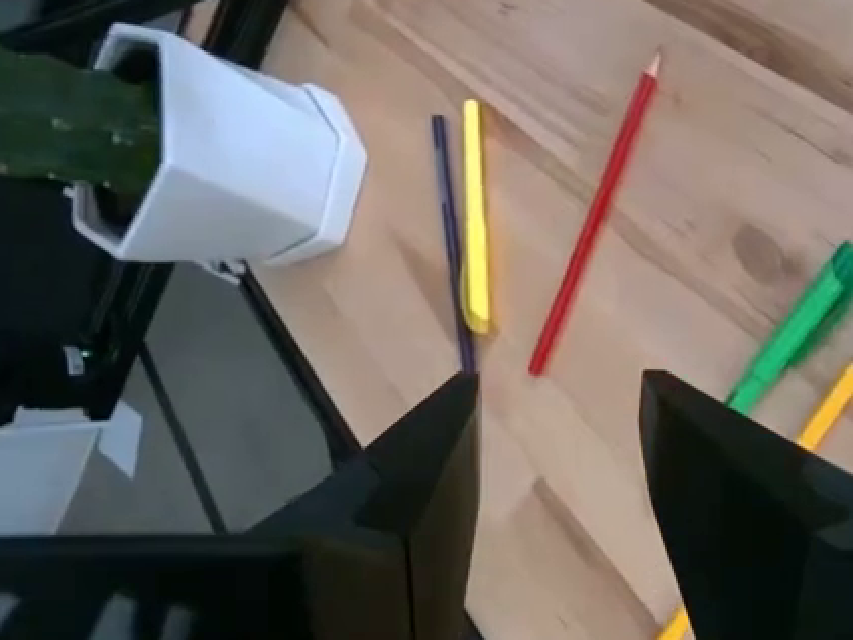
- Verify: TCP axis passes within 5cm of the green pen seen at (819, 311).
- No
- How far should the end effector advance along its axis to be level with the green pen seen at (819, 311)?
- 13.9cm
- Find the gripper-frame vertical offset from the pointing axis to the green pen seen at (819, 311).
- 4.2cm down
